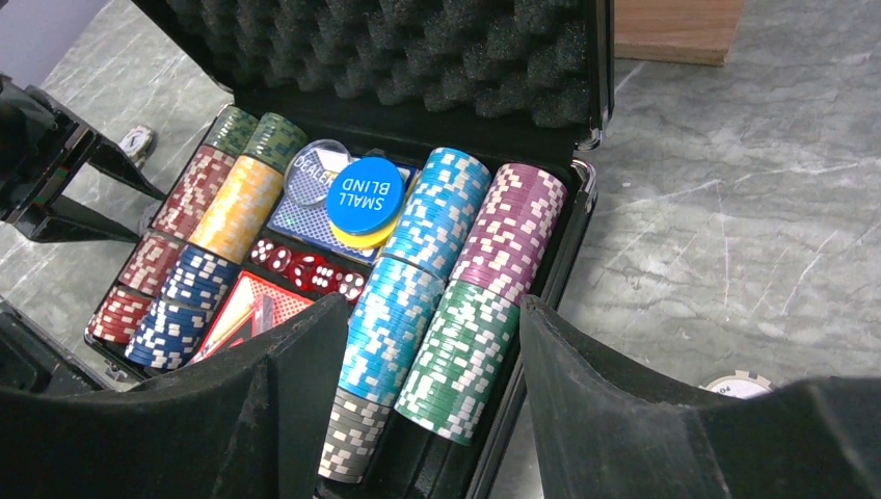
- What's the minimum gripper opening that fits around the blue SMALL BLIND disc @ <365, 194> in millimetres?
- Maybe 49 millimeters.
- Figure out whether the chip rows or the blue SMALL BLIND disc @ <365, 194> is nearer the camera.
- The chip rows are nearer the lens.
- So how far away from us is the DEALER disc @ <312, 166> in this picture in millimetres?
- Approximately 300 millimeters.
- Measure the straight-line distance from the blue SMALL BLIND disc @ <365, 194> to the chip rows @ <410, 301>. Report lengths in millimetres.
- roughly 76 millimeters
